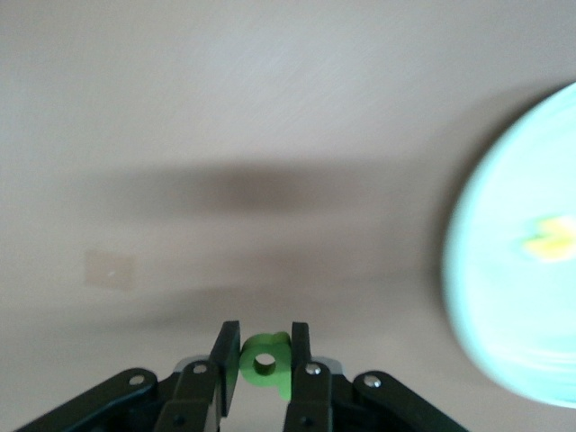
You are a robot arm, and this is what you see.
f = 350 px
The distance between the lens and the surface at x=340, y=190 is 0.21 m.
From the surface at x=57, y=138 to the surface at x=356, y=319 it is 0.21 m.
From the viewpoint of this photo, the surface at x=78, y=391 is 0.23 m away.
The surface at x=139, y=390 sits 0.11 m from the camera.
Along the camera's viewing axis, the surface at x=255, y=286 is 0.22 m out.
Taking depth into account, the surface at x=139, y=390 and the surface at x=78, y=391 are 0.18 m apart.
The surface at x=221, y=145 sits 0.20 m from the camera.
